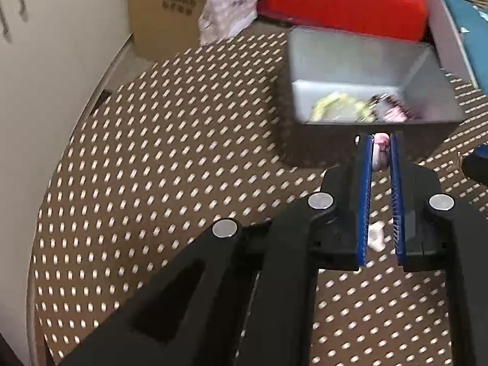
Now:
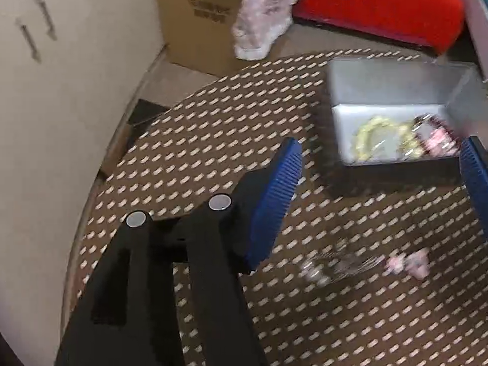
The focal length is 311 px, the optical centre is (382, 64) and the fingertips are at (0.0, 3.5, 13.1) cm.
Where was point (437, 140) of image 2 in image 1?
[392, 118]
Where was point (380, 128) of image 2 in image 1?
[338, 103]
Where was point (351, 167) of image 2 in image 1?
[305, 127]
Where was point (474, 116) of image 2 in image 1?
[429, 95]
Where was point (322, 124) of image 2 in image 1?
[280, 96]
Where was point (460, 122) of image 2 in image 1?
[416, 102]
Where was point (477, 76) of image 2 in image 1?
[435, 62]
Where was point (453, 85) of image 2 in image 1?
[410, 65]
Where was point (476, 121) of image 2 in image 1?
[431, 100]
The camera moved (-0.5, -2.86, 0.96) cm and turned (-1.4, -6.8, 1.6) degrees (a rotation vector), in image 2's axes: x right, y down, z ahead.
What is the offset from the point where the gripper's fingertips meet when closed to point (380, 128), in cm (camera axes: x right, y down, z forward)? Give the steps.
Same point in image 1: (338, 103)
Lens distortion: small
Corrected for the turn = (338, 103) rotated by (1.4, 6.8, -1.6) degrees = (376, 96)
Disparity in y = 96 − 128 = -32 px
Pixels from centre = 96 − 64 = 32 px
Depth = (focal length × move down − pixels from centre × move ahead) / disparity = (311 × (-2.86) − 32 × 0.96) / (-32) = (-889.46 − 30.72) / (-32) = -920.18 / (-32) = 28.8 cm
Right of the camera = (x − centre x) × depth / focal length = (380 − 382) × 28.8 / 311 = -0.2 cm
Down from the camera = (y − centre y) × depth / focal length = (128 − 64) × 28.8 / 311 = 5.9 cm
Offset = (right, down, depth) − fingertips = (-0.2, 5.9, 28.8) − (0.0, 3.5, 13.1) = (-0.2, 2.4, 15.7) cm
If I closed now, would that point be between the fingertips? no
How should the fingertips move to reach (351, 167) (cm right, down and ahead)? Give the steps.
Same point in image 1: (305, 127)
Lens distortion: small
Corrected for the turn = (305, 127) rotated by (1.4, 6.8, -1.6) degrees = (345, 119)
Disparity in y = 119 − 167 = -48 px
Pixels from centre = 119 − 64 = 55 px
Depth = (focal length × move down − pixels from centre × move ahead) / disparity = (311 × (-2.86) − 55 × 0.96) / (-48) = (-889.46 − 52.8) / (-48) = -942.26 / (-48) = 19.6 cm
Right of the camera ≈ -2.1 cm
Down from the camera ≈ 6.8 cm
Offset = (right, down, depth) − fingertips = (-2.1, 6.8, 19.6) − (0.0, 3.5, 13.1) = (-2.1, 3.3, 6.5) cm
If I closed now, would that point be between the fingertips? no
